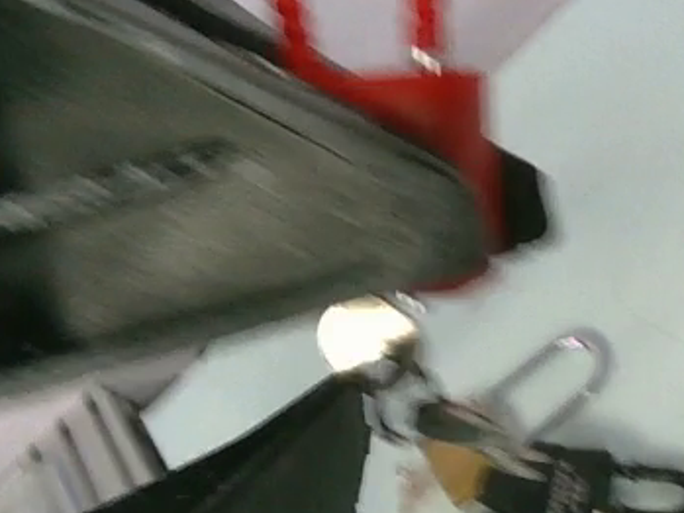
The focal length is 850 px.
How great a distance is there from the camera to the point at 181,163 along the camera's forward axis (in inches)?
4.55

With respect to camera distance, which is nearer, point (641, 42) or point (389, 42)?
point (641, 42)

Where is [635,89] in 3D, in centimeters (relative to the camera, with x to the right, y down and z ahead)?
(22.0, -12.7, 60.9)

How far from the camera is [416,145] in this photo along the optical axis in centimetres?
10.6

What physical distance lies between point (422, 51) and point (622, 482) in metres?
0.39

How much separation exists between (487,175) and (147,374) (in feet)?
2.23

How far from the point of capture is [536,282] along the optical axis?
56.1cm

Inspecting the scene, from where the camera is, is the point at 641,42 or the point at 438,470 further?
the point at 641,42

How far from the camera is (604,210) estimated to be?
562 millimetres

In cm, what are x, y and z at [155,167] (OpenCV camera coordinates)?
(-2.3, -1.1, 11.7)

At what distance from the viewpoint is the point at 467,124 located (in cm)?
11.1

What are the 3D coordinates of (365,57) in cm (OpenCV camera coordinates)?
(2.3, -16.5, 72.4)

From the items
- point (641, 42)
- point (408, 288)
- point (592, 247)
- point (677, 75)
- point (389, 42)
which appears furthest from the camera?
point (389, 42)

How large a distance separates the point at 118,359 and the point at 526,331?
44.9 cm

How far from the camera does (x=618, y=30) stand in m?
0.66

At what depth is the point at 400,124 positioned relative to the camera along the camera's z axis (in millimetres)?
110

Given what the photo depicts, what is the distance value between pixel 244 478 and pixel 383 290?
0.03 metres

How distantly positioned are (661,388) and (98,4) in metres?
0.42

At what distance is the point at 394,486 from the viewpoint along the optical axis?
0.54 metres

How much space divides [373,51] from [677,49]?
0.827ft

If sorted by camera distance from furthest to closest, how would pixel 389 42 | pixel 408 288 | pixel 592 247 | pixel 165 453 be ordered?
pixel 389 42
pixel 165 453
pixel 592 247
pixel 408 288

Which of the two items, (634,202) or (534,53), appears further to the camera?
(534,53)

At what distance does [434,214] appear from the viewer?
0.335 ft
